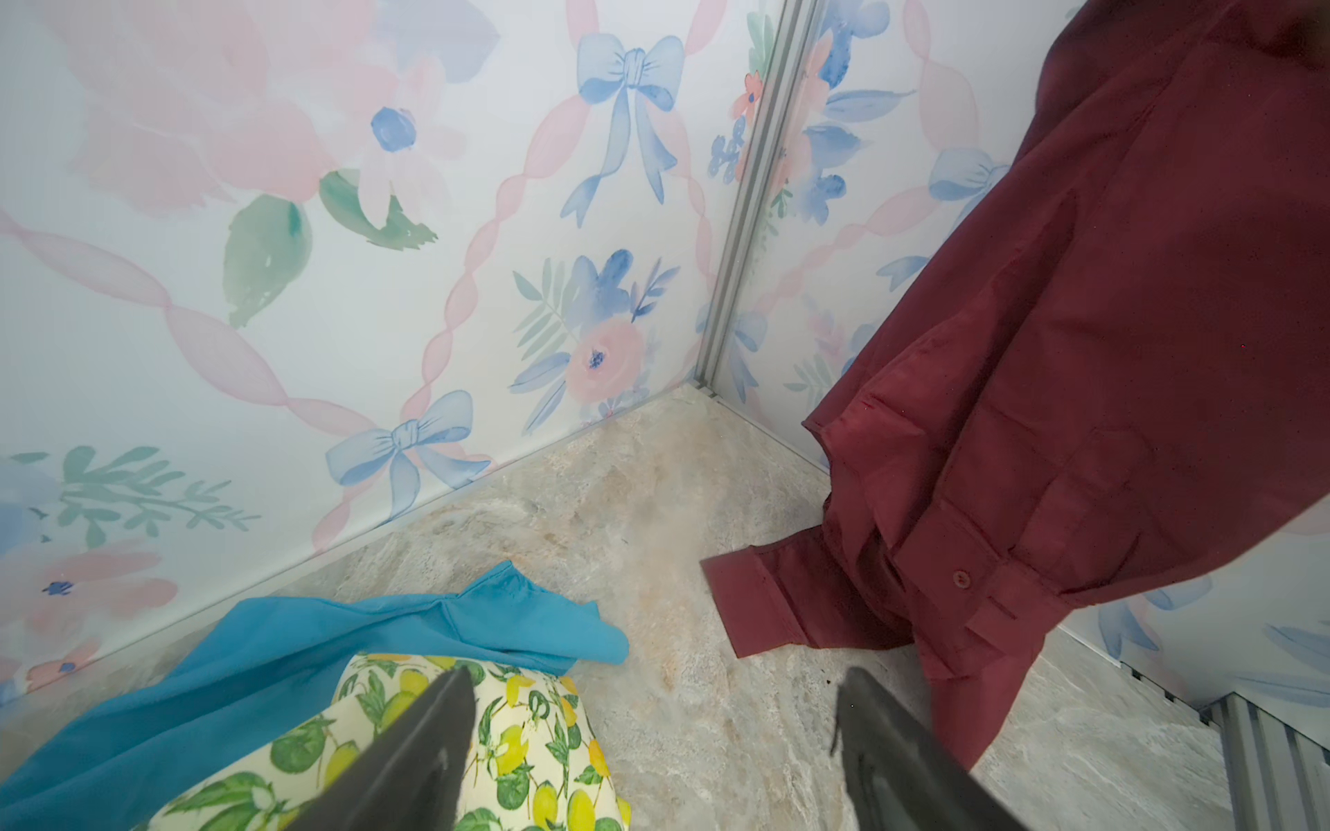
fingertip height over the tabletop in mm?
305 millimetres

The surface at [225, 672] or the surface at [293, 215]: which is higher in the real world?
The surface at [293, 215]

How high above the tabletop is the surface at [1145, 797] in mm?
0 millimetres

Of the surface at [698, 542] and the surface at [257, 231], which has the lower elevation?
The surface at [698, 542]

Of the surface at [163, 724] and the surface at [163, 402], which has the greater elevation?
The surface at [163, 402]

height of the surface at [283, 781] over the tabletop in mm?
155 millimetres

